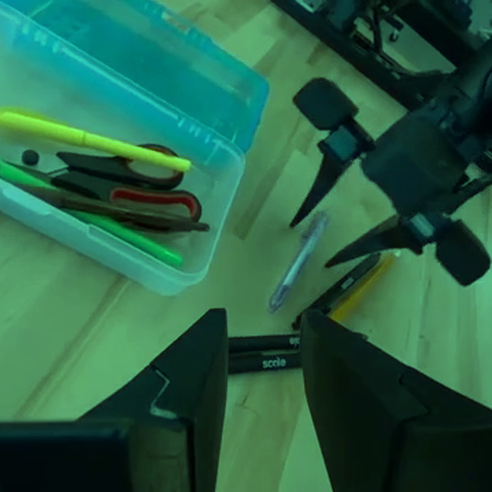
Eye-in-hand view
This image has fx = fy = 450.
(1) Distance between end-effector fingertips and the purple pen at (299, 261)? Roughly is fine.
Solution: 26 centimetres
